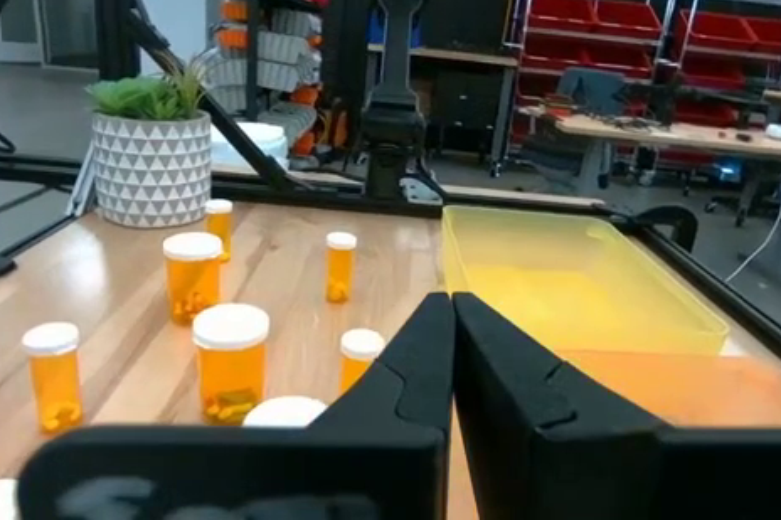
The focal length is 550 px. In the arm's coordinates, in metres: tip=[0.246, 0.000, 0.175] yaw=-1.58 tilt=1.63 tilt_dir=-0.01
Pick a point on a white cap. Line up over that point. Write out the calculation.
White cap: pixel (233, 323)
Where the gripper would land: below the image
Gap right in the image ≈ -0.098 m
Gap up in the image ≈ 0.198 m
Image right, in the arm's axes = (cos(yaw), sin(yaw)) = (cos(-1.58), sin(-1.58)) = (-0.009, -1.000)
Image up, in the arm's axes = (-sin(yaw), cos(yaw)) = (1.000, -0.009)
Move = gap right × image right + gap up × image up = -0.098 × (-0.009, -1.000) + 0.198 × (1.000, -0.009) = (0.199, 0.096) m
Target = tip + move = (0.246, 0.000) + (0.199, 0.096) = (0.445, 0.096) m
Length of the move = √(0.199² + 0.096²) = 0.221 m
Already lined up (within 0.02 m)? 0.221 ≥ 0.02, so no
